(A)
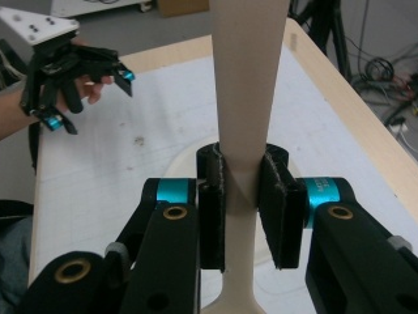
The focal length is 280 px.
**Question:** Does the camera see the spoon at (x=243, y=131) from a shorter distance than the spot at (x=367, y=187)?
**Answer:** Yes.

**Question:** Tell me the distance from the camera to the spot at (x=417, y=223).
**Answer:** Around 37.0 cm.

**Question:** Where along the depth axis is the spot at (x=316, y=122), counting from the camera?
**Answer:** Around 47.8 cm.

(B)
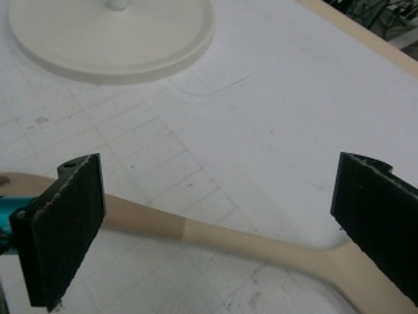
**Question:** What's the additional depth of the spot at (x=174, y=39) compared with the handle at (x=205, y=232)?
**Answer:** Around 9.3 cm.

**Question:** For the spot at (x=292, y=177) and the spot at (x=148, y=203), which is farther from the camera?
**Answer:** The spot at (x=292, y=177).

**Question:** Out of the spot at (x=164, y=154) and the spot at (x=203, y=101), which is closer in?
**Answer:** The spot at (x=164, y=154).

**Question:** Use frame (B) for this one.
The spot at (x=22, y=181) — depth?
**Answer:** Around 17.3 cm.

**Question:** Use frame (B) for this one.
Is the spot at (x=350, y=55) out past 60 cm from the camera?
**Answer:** No.

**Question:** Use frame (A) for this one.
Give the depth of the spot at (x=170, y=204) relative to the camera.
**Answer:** Around 7.5 cm.

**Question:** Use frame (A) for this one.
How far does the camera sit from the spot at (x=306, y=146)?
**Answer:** Around 45.1 cm.

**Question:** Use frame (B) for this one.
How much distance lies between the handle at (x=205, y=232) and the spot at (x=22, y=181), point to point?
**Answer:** Around 12.2 cm.

